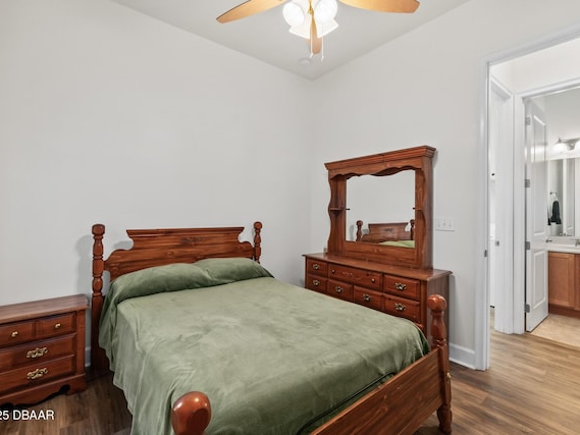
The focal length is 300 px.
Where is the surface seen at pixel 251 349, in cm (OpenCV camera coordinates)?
(-18, 61, 138)

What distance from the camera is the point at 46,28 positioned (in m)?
2.35

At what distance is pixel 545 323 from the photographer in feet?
11.2

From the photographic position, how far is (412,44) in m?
2.90

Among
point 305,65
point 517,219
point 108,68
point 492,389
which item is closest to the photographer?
point 492,389

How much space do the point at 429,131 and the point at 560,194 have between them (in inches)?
106

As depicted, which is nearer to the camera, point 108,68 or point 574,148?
point 108,68

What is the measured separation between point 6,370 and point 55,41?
7.79ft

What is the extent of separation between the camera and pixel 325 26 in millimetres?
2047

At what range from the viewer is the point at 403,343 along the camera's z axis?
5.10ft

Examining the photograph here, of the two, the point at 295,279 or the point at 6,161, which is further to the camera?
the point at 295,279

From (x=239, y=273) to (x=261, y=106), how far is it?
6.52 ft

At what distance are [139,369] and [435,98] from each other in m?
3.02

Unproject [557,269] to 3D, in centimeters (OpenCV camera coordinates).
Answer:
(330, 64, 362)

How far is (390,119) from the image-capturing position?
3.09 meters

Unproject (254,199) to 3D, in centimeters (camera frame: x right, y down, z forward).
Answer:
(-41, -21, 349)

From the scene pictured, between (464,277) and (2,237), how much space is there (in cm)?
356

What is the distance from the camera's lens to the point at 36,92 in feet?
7.62

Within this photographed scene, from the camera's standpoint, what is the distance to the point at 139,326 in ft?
5.71

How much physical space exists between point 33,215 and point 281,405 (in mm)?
2359

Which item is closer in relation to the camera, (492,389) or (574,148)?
(492,389)

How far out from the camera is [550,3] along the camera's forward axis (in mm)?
2061

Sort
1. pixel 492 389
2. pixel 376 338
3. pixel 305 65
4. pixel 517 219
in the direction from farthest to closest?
1. pixel 305 65
2. pixel 517 219
3. pixel 492 389
4. pixel 376 338
